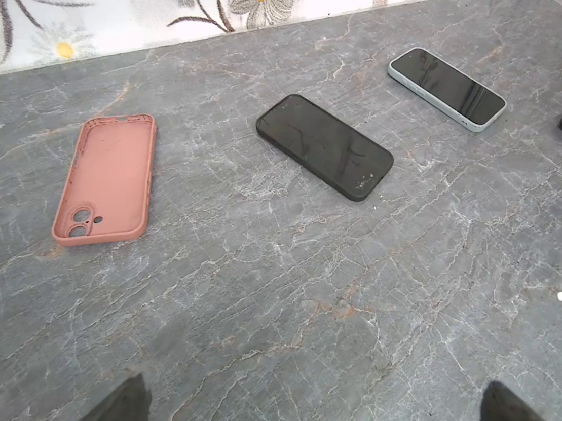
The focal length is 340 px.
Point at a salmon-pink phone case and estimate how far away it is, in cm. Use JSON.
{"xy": [103, 212], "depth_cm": 31.6}
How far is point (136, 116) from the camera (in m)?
0.382
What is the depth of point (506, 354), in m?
0.270
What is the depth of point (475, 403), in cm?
24.9
